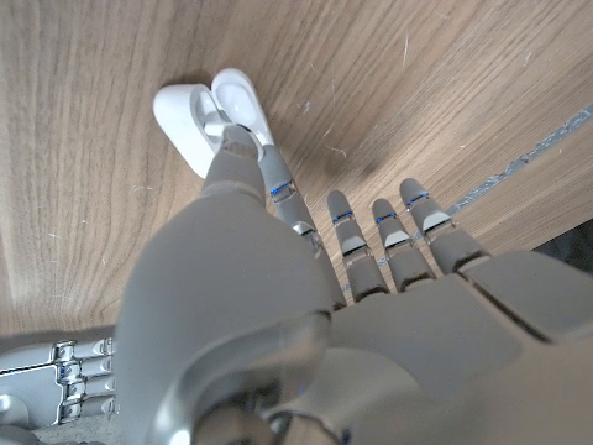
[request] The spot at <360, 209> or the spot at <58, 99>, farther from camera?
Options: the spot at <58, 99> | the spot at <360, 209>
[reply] the spot at <360, 209>
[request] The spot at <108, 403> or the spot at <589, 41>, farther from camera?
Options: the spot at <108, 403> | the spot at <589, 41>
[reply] the spot at <108, 403>
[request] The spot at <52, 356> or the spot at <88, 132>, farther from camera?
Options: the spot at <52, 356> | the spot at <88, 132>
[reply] the spot at <52, 356>
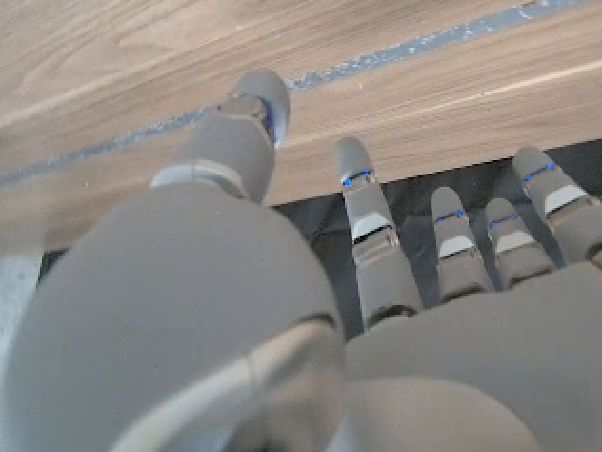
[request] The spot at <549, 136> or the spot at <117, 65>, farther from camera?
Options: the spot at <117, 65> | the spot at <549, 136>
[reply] the spot at <549, 136>
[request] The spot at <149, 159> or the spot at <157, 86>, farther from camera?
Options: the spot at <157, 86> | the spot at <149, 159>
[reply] the spot at <149, 159>
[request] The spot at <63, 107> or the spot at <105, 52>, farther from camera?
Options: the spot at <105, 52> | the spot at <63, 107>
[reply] the spot at <63, 107>
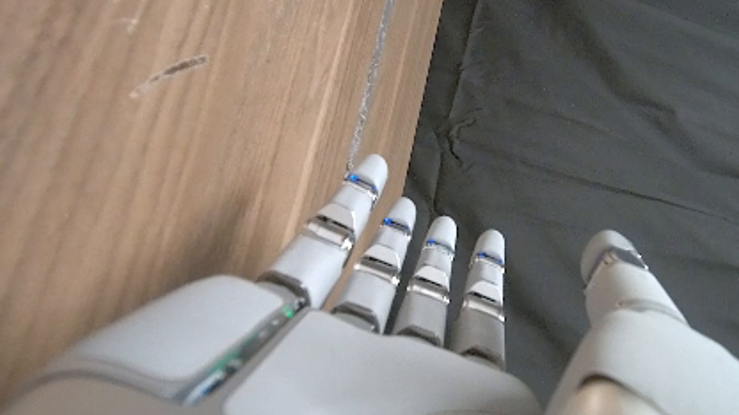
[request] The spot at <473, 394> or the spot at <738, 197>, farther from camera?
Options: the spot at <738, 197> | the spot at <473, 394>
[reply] the spot at <738, 197>
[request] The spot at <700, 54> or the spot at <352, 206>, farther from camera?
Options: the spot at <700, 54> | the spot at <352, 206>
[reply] the spot at <700, 54>
